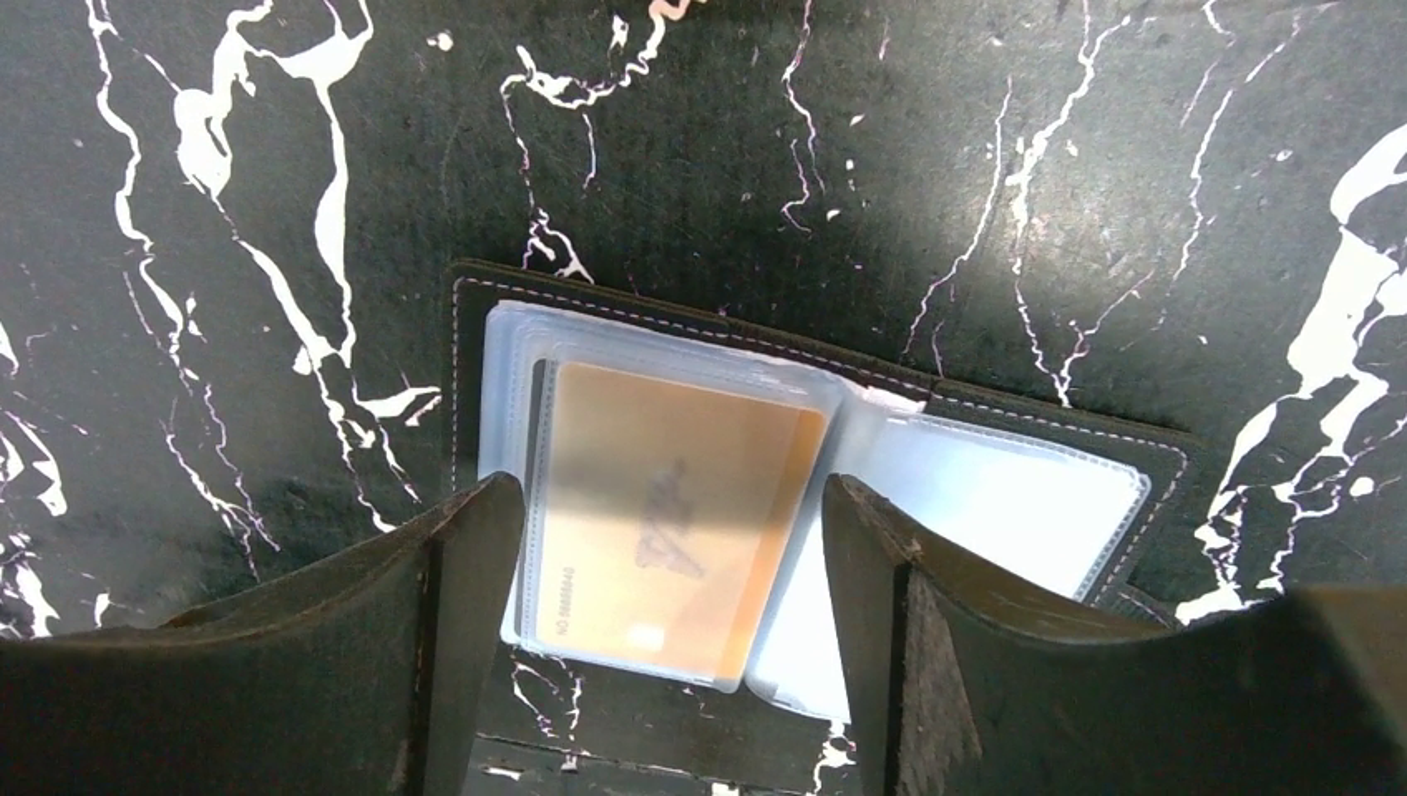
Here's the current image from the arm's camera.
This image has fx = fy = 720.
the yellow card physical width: 2 in.
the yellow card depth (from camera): 6 in.
